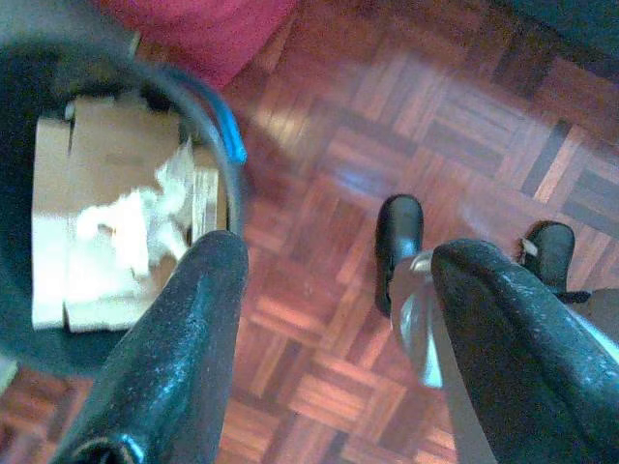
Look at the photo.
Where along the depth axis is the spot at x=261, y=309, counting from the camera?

0.678 meters

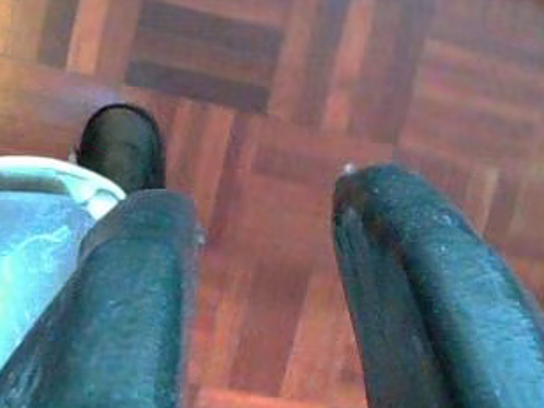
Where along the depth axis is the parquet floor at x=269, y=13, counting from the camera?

0.636 meters

